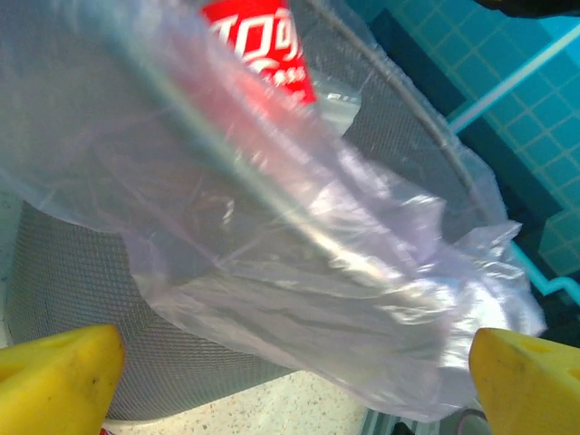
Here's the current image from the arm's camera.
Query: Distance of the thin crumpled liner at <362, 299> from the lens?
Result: 8.4 cm
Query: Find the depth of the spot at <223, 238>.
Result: 8.1 cm
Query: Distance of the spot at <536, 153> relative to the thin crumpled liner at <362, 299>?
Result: 51.7 cm
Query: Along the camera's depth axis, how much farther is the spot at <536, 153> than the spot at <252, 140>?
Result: 40.3 cm
